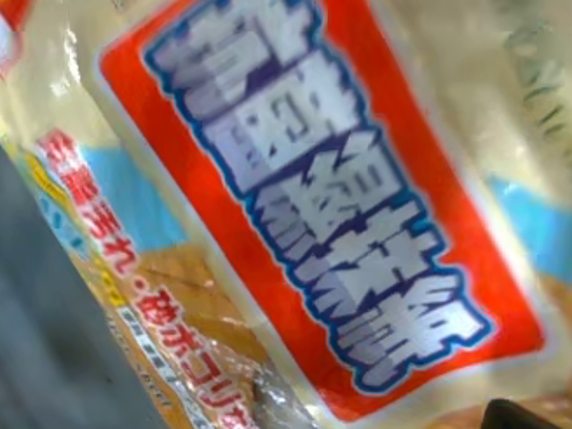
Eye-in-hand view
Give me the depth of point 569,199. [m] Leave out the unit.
0.095
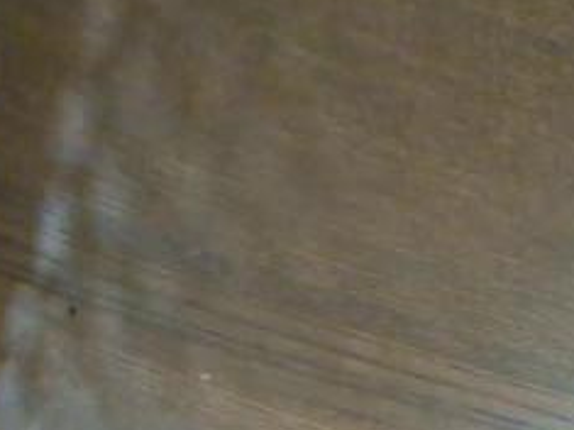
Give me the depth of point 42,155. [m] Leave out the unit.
0.293
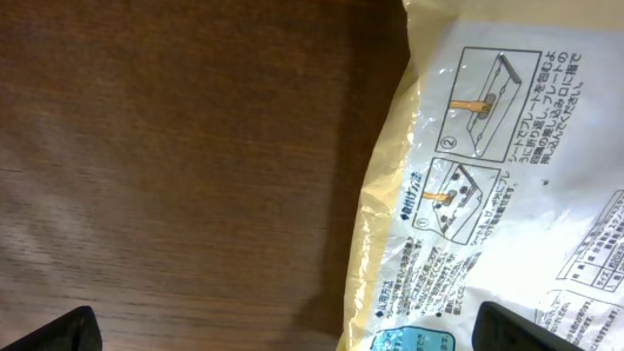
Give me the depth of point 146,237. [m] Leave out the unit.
0.168
